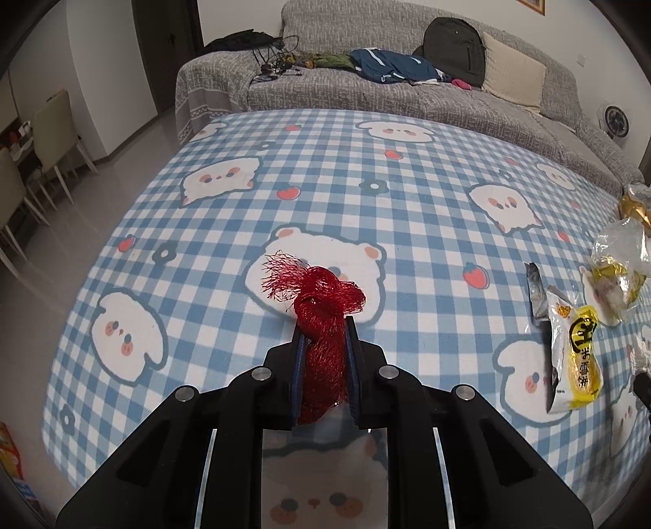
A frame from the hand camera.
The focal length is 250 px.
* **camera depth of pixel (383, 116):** 36.4 cm
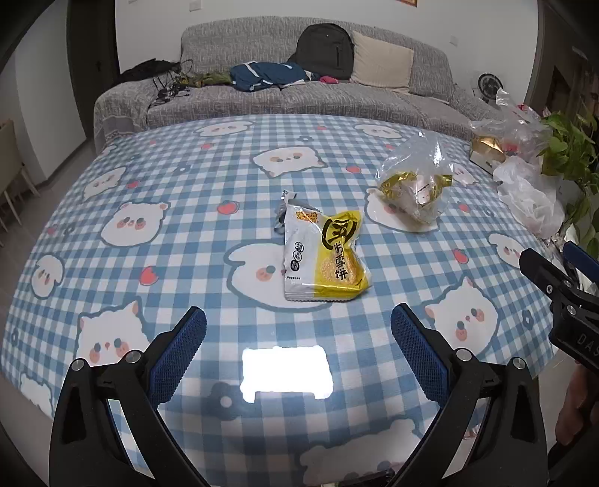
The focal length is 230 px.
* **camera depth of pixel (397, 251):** 22.7 cm
